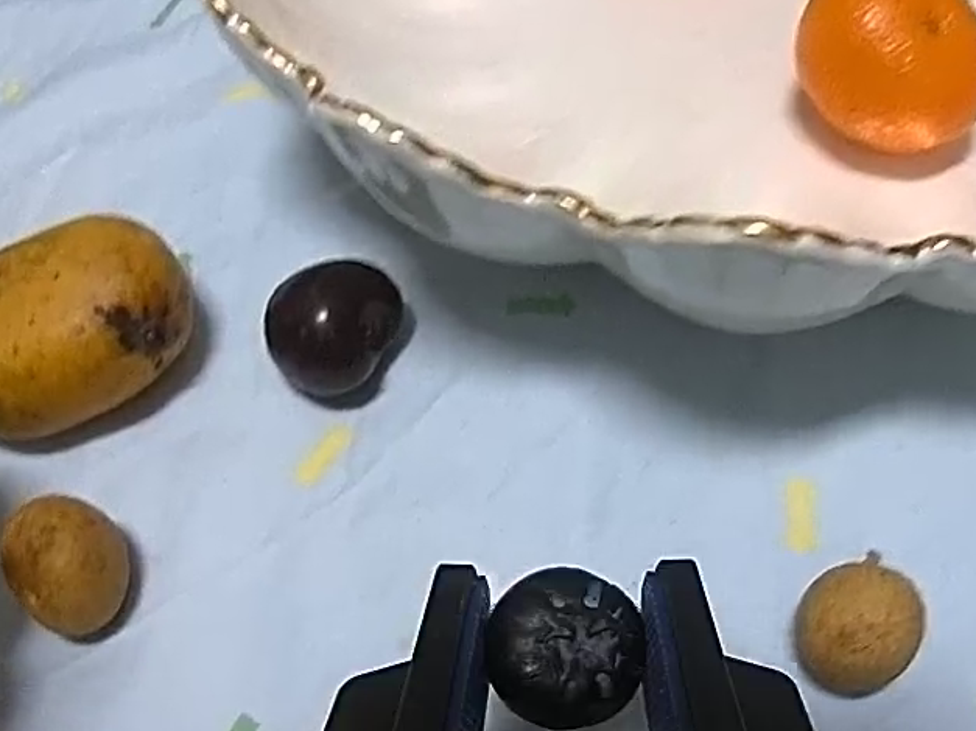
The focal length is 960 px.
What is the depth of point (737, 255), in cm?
12.8
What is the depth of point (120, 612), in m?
0.17
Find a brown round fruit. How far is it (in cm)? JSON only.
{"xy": [67, 562], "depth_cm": 15.6}
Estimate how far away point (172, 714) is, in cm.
15.7
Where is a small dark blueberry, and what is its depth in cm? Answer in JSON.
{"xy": [562, 647], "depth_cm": 11.2}
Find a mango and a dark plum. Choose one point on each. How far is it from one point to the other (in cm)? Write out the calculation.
Mango: at (52, 324), depth ≈ 17.5 cm
Dark plum: at (335, 330), depth ≈ 18.6 cm
Offset across the image ≈ 5.9 cm
Depth offset = 18.6 − 17.5 = 1.1 cm
Distance = √(offset across the image² + depth offset²) = √(5.9² + 1.1²) = 6.0 cm
